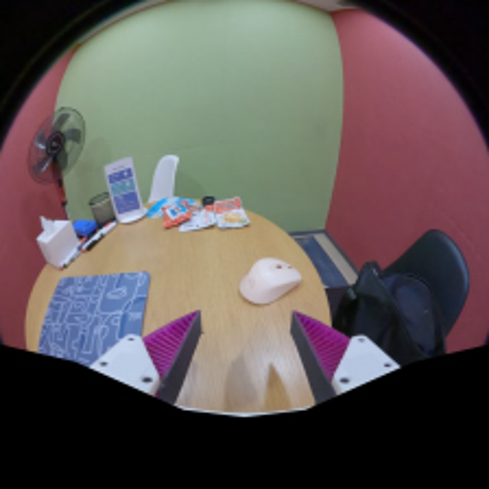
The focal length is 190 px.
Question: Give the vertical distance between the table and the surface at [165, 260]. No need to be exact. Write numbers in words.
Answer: zero inches

